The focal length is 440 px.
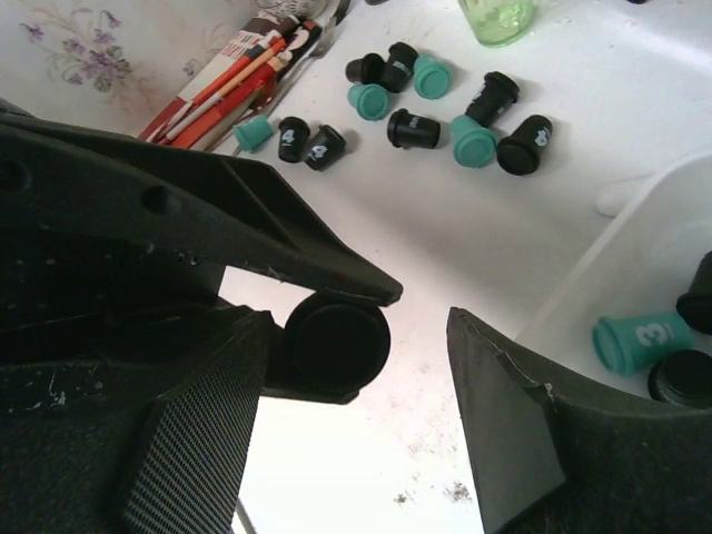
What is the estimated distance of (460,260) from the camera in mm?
349

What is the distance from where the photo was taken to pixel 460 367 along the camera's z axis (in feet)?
0.439

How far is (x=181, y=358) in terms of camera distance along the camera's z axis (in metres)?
0.100

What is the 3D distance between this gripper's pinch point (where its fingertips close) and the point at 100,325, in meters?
0.086

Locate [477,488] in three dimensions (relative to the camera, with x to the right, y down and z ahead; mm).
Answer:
(31, 58, 115)

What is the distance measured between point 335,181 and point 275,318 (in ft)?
0.502

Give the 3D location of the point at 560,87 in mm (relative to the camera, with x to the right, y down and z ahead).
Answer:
(174, -158, 375)

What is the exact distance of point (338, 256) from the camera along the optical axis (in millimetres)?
156

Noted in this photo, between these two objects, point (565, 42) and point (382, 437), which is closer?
point (382, 437)

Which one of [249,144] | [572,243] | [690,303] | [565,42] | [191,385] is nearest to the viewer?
[191,385]

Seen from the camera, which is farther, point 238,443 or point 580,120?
point 580,120

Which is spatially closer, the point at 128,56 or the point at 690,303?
the point at 690,303

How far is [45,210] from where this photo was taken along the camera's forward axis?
111mm

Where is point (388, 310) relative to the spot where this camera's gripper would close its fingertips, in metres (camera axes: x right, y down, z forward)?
(0.030, 0.016, 0.211)

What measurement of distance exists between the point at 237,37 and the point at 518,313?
2.024ft

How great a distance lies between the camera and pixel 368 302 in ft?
0.492

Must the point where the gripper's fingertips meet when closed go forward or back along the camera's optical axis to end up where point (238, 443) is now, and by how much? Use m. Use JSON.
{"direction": "back", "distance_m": 0.034}

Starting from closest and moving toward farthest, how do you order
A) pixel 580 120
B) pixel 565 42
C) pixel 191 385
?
pixel 191 385, pixel 580 120, pixel 565 42

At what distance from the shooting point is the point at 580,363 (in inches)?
10.86

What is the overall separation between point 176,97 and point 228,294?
0.414 m

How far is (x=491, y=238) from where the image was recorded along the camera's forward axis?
0.345m

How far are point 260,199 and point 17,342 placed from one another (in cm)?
9.0

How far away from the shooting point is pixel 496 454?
0.098 metres

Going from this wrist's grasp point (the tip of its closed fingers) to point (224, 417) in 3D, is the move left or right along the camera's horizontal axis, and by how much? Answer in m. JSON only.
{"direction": "left", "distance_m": 0.027}

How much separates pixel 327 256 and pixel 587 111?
1.012 ft

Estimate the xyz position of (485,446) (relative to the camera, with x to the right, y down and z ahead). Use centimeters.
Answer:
(3.1, 4.3, 10.6)

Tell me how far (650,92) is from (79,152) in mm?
388
